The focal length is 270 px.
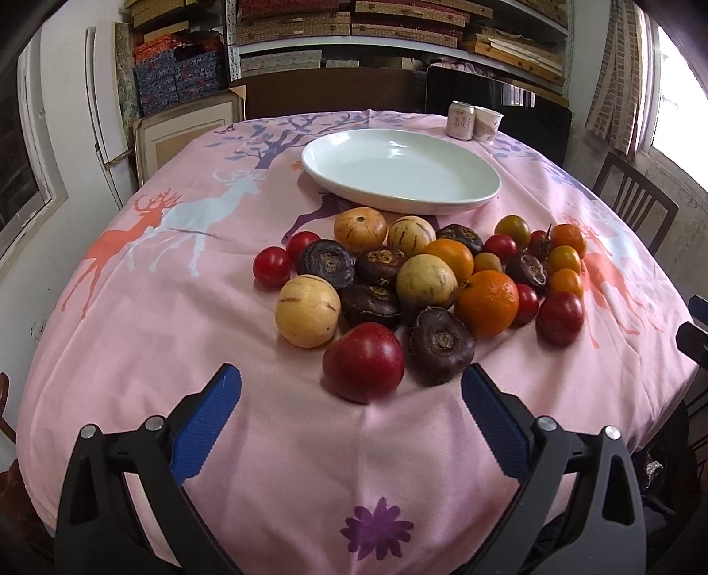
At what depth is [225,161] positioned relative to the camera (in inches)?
15.25

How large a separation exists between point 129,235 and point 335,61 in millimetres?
1292

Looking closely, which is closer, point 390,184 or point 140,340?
point 140,340

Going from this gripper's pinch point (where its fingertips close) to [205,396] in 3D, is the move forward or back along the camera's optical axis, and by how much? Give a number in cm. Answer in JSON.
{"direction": "back", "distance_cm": 5.0}

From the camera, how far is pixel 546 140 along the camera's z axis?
1.087 meters

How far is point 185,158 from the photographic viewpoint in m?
0.424

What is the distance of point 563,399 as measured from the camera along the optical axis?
0.122 m

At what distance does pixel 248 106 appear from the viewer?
101.6 centimetres

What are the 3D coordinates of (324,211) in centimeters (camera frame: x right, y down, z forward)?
(-2.7, -8.3, 27.4)

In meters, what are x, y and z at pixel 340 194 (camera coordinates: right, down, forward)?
(-0.010, -0.096, 0.260)

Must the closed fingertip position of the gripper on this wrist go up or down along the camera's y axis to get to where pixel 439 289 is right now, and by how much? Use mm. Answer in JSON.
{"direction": "up", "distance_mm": 36}

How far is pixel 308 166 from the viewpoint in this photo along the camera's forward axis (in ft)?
0.882

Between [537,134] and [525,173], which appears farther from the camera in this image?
[537,134]

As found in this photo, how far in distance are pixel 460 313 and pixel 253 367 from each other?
130 millimetres

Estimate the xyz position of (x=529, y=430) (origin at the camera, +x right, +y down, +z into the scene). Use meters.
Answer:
(0.053, 0.041, 0.060)

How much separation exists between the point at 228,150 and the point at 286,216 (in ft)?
1.026

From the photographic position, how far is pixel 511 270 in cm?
19.3

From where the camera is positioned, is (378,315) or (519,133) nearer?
(378,315)

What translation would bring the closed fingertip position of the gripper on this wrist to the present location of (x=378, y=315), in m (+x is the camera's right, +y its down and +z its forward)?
(0.016, -0.021, 0.023)

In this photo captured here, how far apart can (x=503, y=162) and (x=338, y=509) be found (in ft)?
1.873

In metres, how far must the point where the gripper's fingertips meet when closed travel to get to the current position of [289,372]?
0.040

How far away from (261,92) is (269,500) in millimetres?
1419

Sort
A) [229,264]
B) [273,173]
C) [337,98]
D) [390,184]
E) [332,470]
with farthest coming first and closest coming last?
[337,98] → [273,173] → [390,184] → [229,264] → [332,470]

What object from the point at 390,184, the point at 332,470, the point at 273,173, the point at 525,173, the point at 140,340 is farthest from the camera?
the point at 525,173

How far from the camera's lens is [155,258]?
0.686 feet

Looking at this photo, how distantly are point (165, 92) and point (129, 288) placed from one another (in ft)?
4.987

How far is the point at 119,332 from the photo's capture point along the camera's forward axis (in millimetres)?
153
